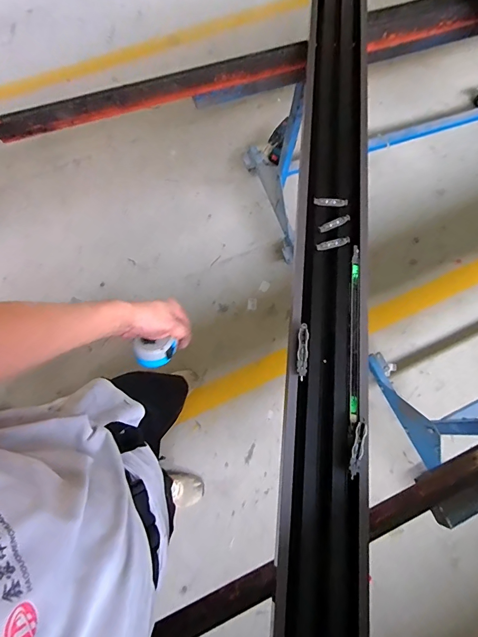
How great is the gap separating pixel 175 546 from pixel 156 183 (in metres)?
1.566

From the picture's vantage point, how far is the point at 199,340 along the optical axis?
1.574 m

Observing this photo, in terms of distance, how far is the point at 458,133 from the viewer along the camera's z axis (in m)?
1.832

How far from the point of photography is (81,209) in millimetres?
1756

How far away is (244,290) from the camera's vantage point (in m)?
1.616

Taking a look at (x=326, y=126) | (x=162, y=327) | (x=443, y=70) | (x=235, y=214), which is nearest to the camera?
(x=162, y=327)

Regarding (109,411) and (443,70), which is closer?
(109,411)

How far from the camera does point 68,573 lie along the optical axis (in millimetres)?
281

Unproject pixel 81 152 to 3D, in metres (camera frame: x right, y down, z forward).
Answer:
(-0.783, -0.827, 1.820)

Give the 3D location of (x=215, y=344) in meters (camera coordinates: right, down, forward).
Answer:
(-0.101, 0.112, 1.576)

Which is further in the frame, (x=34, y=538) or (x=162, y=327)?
(x=162, y=327)

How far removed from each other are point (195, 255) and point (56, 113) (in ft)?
2.864

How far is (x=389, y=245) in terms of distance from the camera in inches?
68.72

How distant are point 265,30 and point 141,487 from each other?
92.07 inches

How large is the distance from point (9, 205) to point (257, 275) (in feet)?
4.071

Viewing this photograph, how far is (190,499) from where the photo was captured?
1357 millimetres

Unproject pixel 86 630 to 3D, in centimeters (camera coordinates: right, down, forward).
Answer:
(-11.4, 23.4, 27.4)

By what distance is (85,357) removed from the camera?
1.513m

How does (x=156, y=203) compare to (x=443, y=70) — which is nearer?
(x=156, y=203)

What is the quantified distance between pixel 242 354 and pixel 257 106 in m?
1.273

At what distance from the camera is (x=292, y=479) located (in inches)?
23.49

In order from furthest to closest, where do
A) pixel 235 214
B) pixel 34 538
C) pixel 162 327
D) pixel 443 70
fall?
pixel 443 70, pixel 235 214, pixel 162 327, pixel 34 538

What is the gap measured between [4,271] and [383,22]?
1689 mm
